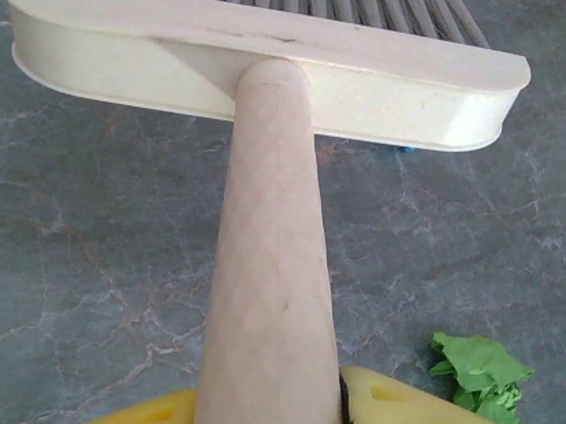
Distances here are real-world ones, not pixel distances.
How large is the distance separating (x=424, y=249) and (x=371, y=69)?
0.208 m

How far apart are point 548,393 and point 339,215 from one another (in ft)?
0.593

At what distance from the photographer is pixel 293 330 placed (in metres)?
0.083

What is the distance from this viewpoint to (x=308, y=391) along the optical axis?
7.7 centimetres

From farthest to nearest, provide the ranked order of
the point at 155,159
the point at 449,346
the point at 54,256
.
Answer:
the point at 449,346 > the point at 155,159 > the point at 54,256

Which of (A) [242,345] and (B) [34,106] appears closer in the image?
(A) [242,345]

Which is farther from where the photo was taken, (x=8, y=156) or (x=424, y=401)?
(x=8, y=156)

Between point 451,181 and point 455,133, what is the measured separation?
0.724 feet

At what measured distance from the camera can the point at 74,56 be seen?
14.2 cm

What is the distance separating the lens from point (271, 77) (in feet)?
0.449

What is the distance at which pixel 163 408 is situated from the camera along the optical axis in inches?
3.20

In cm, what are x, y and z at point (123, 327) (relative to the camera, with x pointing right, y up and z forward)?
(-6.7, -4.8, 22.3)

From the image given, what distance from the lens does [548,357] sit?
0.359 m

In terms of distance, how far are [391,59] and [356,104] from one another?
0.016 meters

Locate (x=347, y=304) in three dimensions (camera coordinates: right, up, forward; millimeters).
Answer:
(34, -49, 289)

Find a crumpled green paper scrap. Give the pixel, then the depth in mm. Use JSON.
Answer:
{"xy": [483, 374], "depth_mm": 288}

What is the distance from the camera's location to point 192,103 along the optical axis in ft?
0.499

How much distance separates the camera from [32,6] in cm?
13.8
